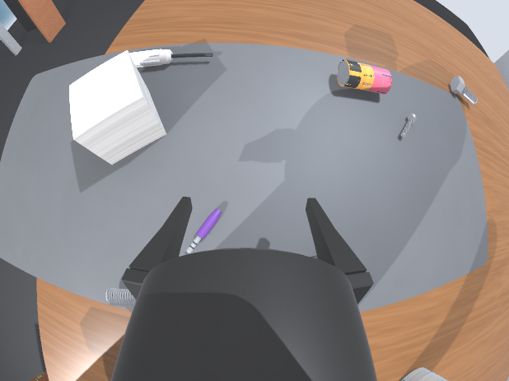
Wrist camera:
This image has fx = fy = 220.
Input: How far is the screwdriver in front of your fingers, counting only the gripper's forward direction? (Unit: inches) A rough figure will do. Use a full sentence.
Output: Depth-wise, along the approach, the screwdriver lies in front of the fingers by 4 inches.
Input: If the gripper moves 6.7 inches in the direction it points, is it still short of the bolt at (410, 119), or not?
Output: no
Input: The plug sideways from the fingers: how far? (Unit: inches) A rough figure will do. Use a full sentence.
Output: The left/right displacement of the plug relative to the tool tip is 1 inch to the left.
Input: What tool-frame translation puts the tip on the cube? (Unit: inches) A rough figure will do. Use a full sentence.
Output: Getting the fingertips onto the cube requires moving 3 inches to the left, 2 inches up and 1 inch forward.
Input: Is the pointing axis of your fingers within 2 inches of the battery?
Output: no
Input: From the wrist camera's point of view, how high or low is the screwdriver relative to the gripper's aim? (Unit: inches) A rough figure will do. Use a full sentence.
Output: The vertical component of the screwdriver's offset from the gripper axis, in the wrist image, is 3 inches up.
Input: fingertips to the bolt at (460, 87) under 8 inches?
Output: no
